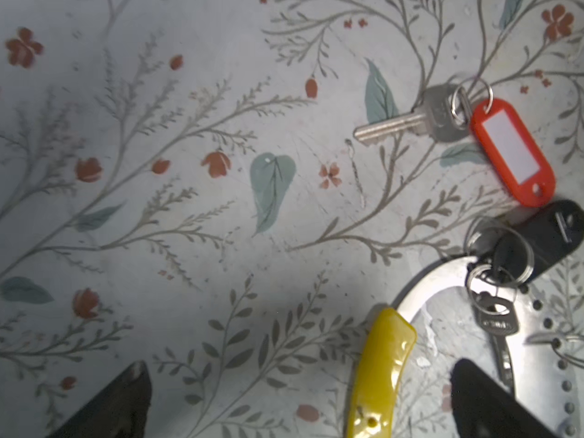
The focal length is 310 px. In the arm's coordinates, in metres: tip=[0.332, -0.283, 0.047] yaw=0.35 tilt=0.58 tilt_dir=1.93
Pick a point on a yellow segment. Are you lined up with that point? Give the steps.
Yellow segment: pixel (390, 340)
Spot straight below the gripper: (297, 341)
Offset right in the image ≈ 0.038 m
Offset up in the image ≈ 0.002 m
Image right, in the arm's axes = (cos(yaw), sin(yaw)) = (cos(0.35), sin(0.35)) = (0.939, 0.343)
Image up, in the arm's axes = (-sin(yaw), cos(yaw)) = (-0.343, 0.939)
Move = offset right * image right + offset up * image up = 0.038 * (0.939, 0.343) + 0.002 * (-0.343, 0.939) = (0.035, 0.015) m
Goal = tip + move = (0.332, -0.283) + (0.035, 0.015) = (0.367, -0.268) m
Distance to move = sqrt(0.035^2 + 0.015^2) = 0.038 m
Lined up (within 0.02 m)? 0.038 >= 0.02, so no
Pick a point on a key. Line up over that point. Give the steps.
Key: pixel (430, 121)
Spot straight below the gripper: (297, 341)
Offset right in the image ≈ 0.059 m
Offset up in the image ≈ 0.088 m
Image right, in the arm's axes = (cos(yaw), sin(yaw)) = (cos(0.35), sin(0.35)) = (0.939, 0.343)
Image up, in the arm's axes = (-sin(yaw), cos(yaw)) = (-0.343, 0.939)
Move = offset right * image right + offset up * image up = 0.059 * (0.939, 0.343) + 0.088 * (-0.343, 0.939) = (0.025, 0.103) m
Goal = tip + move = (0.332, -0.283) + (0.025, 0.103) = (0.357, -0.180) m
Distance to move = sqrt(0.025^2 + 0.103^2) = 0.106 m
Lined up before the move (within 0.02 m)? 0.106 >= 0.02, so no
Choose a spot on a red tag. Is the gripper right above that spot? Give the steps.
Red tag: pixel (516, 157)
Spot straight below the gripper: (297, 341)
Offset right in the image ≈ 0.096 m
Offset up in the image ≈ 0.073 m
Image right, in the arm's axes = (cos(yaw), sin(yaw)) = (cos(0.35), sin(0.35)) = (0.939, 0.343)
Image up, in the arm's axes = (-sin(yaw), cos(yaw)) = (-0.343, 0.939)
Move = offset right * image right + offset up * image up = 0.096 * (0.939, 0.343) + 0.073 * (-0.343, 0.939) = (0.065, 0.101) m
Goal = tip + move = (0.332, -0.283) + (0.065, 0.101) = (0.397, -0.182) m
Distance to move = sqrt(0.065^2 + 0.101^2) = 0.120 m
Lined up (within 0.02 m)? 0.120 >= 0.02, so no
